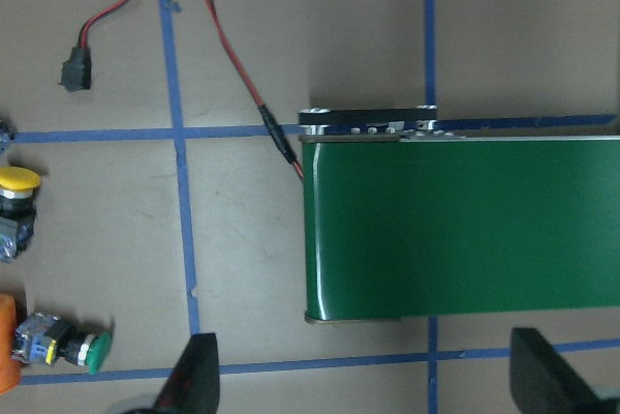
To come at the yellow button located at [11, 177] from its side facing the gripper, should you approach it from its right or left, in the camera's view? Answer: right
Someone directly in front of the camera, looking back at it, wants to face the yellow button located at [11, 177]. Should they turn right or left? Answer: right
